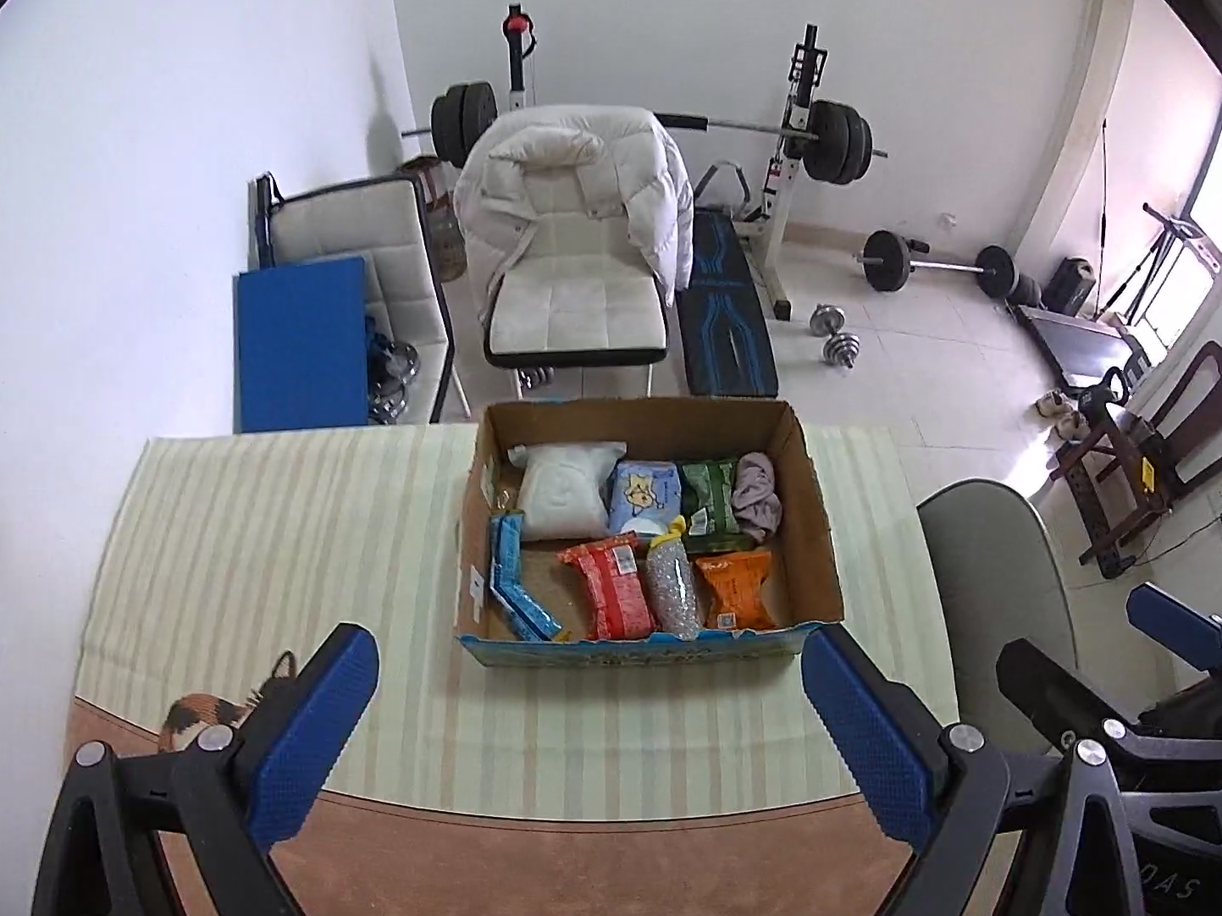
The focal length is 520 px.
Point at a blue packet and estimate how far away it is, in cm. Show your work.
Location: (647, 489)
Endpoints: (610, 497), (680, 501)
Size in pixels = √((680 − 610)² + (501 − 497)²) = 70 px
Real size ≈ 7.7 cm
Distance = focal length × real size ÷ size in pixels = 520 × 7.7 ÷ 70 = 57.2 cm
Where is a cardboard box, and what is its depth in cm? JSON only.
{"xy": [670, 428], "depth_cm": 57.2}
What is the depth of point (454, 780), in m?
0.43
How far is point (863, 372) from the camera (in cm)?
171.5
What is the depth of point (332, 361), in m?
0.99
